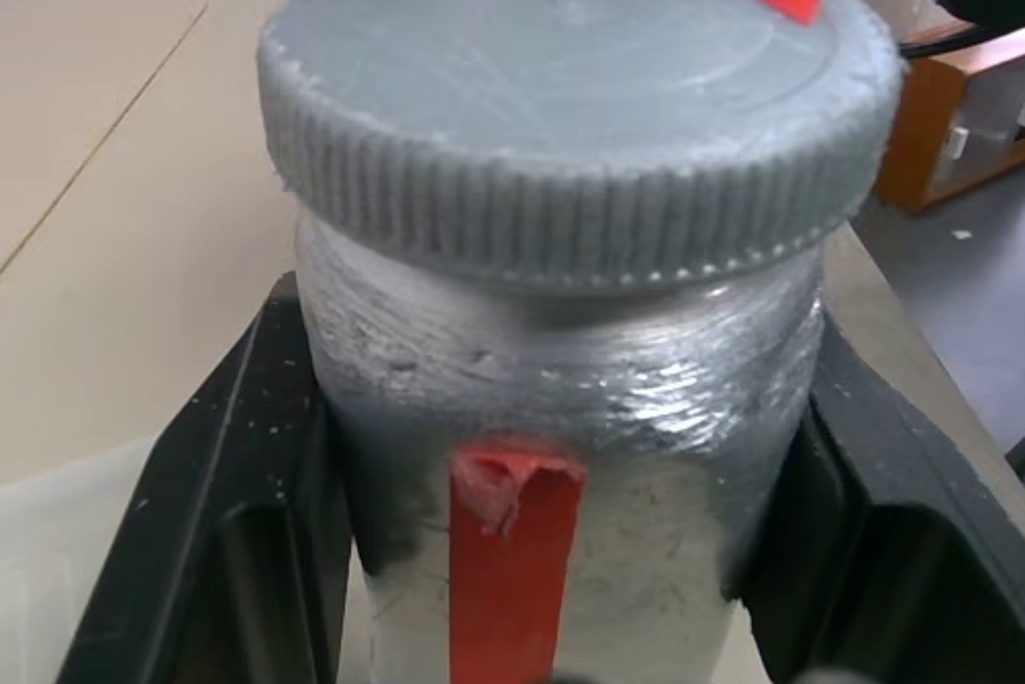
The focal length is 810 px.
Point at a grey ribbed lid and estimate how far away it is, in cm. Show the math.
Position in the image: (446, 70)
Edges: (262, 108), (893, 108)
Apparent size = 893 - 262 = 631 px
Physical size ≈ 4.5 cm
Depth = focal length * physical size / apparent size = 810 * 4.5 / 631 = 5.8 cm
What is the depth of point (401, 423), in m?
0.06
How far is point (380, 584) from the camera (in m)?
0.08
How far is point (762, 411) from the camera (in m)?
0.06
